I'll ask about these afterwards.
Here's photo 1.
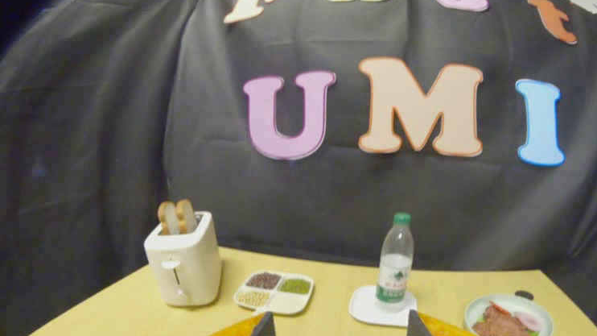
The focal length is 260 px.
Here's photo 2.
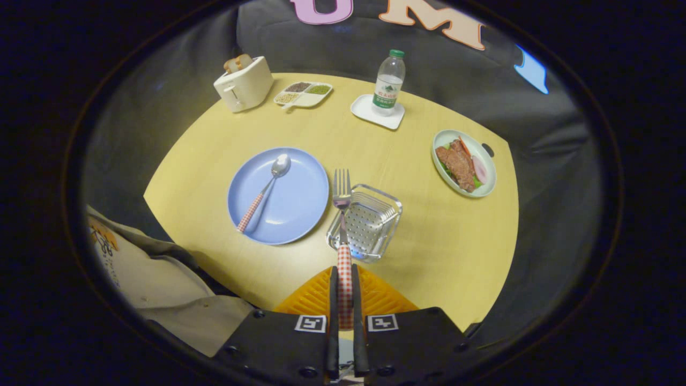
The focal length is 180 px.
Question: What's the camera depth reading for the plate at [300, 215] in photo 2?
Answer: It's 319 millimeters away.

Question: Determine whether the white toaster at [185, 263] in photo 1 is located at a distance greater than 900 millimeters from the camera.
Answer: no

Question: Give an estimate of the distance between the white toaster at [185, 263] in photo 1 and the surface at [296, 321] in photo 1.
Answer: 248 millimeters

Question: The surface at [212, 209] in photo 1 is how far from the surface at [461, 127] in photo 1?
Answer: Approximately 778 millimeters.

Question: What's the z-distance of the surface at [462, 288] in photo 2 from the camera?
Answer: I'd say 265 millimeters.

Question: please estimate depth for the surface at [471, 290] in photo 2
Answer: It's roughly 260 millimeters from the lens.

